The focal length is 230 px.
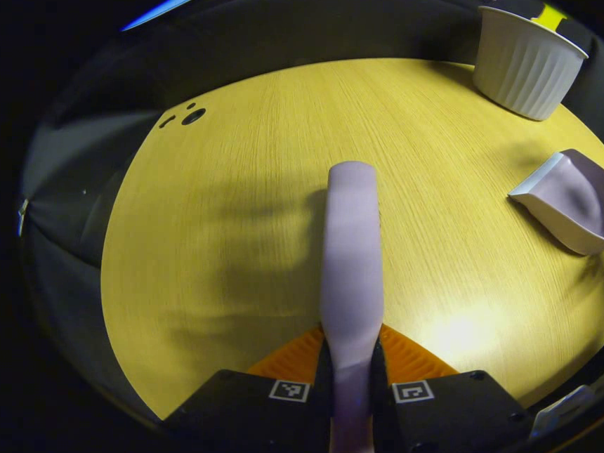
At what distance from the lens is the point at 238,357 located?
0.530 ft

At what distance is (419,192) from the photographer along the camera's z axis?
0.630 feet

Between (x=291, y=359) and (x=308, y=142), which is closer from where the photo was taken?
(x=291, y=359)

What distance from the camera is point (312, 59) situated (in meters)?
0.341

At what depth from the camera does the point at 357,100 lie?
0.270m

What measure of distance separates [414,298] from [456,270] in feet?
0.158

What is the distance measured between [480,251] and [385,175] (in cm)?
12.6

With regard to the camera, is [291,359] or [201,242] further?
[201,242]

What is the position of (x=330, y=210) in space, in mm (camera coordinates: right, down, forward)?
(18, -12, 140)

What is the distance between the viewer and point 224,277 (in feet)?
0.643

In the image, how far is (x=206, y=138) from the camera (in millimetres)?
297

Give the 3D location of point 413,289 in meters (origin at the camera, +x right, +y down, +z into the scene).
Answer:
(0.087, 0.058, 0.158)

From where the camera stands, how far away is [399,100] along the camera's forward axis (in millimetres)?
257

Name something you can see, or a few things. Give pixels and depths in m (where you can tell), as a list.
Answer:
- small lavender broom [352, 248]: 0.124 m
- dustpan [576, 211]
- bin [525, 62]
- yellow desktop [237, 248]: 0.206 m

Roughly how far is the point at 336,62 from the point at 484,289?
1.648 ft

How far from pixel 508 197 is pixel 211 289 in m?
0.326

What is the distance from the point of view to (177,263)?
0.215 m

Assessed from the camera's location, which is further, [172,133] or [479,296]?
[172,133]
